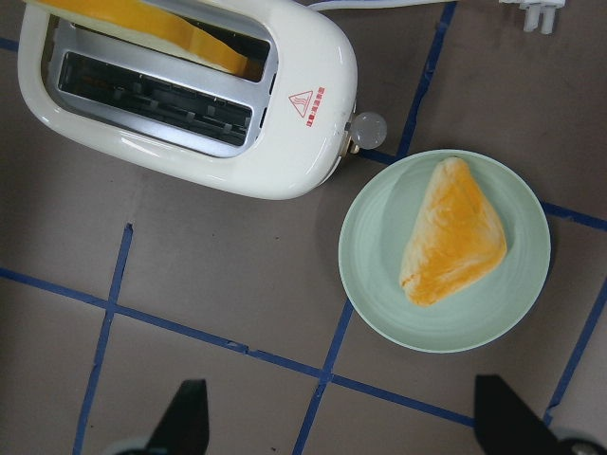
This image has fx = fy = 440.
* **forward distance from the fingertips along the approach axis to the toaster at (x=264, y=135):** 5.2 inches
* **the toaster L/R of the jaws:** left
* **Up/down to aim the fingers at the toaster (camera frame):** up
